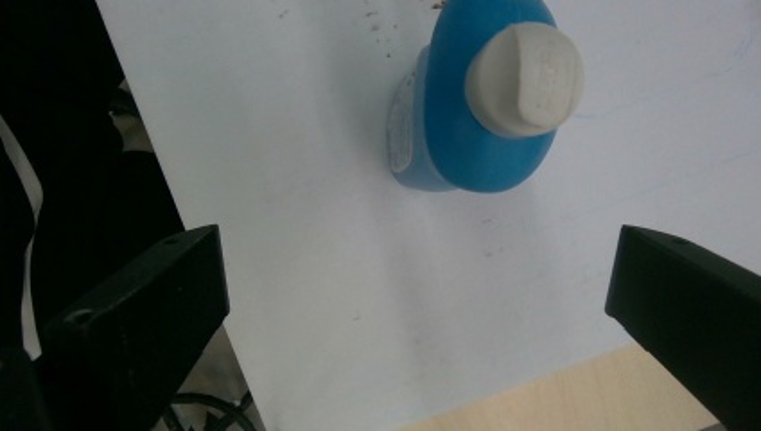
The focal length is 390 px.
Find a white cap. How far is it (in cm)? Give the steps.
Pixel: (524, 83)
Edge pixels: (467, 79), (582, 79)
Apparent size = 582 - 467 = 115 px
True size: about 3.2 cm
Depth = focal length * true size / apparent size = 390 * 3.2 / 115 = 10.9 cm
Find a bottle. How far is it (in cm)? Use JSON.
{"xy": [490, 94], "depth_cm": 11.2}
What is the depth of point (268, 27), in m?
0.285
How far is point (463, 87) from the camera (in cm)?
12.9
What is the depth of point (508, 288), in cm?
31.8
